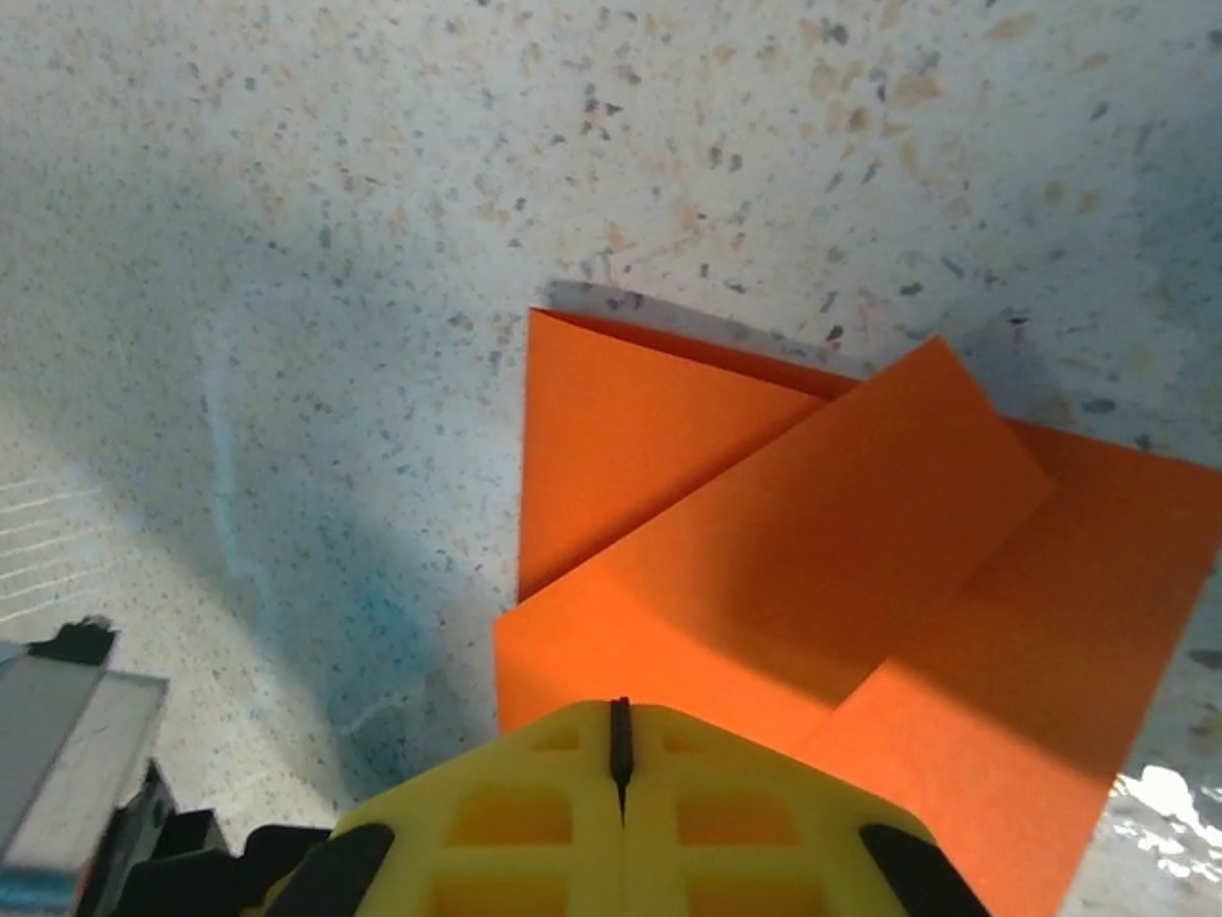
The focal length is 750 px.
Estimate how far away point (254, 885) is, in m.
0.15
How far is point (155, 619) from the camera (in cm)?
28.8
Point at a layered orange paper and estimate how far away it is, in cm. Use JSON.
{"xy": [923, 593], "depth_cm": 9.1}
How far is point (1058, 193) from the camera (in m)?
0.07
